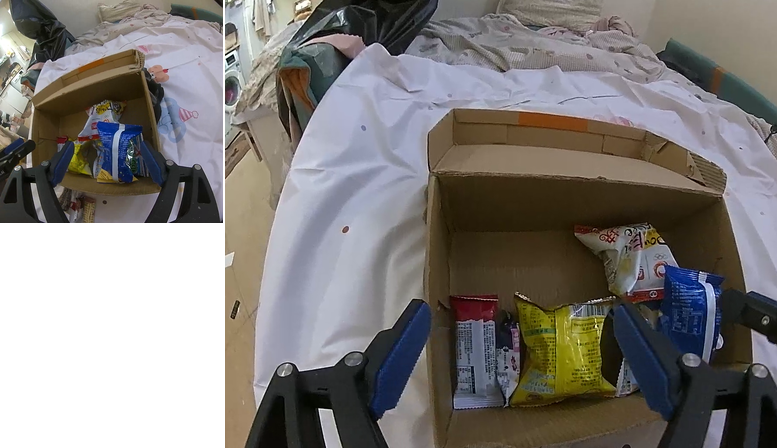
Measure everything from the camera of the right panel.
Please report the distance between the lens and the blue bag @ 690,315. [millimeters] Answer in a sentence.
Looking through the camera, the blue bag @ 690,315 is about 172 mm away.

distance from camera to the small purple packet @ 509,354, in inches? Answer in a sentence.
The camera sees the small purple packet @ 509,354 at a depth of 8.3 in.

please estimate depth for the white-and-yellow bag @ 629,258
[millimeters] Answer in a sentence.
The white-and-yellow bag @ 629,258 is at a depth of 212 mm.

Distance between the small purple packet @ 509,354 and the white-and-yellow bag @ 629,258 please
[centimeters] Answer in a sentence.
The direct distance between the small purple packet @ 509,354 and the white-and-yellow bag @ 629,258 works out to 13.3 cm.

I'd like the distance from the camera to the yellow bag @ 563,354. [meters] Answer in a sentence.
The depth of the yellow bag @ 563,354 is 0.186 m.

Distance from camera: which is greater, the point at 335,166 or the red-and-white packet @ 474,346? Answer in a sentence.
Seen from the camera, of the point at 335,166 and the red-and-white packet @ 474,346 the further one is the point at 335,166.

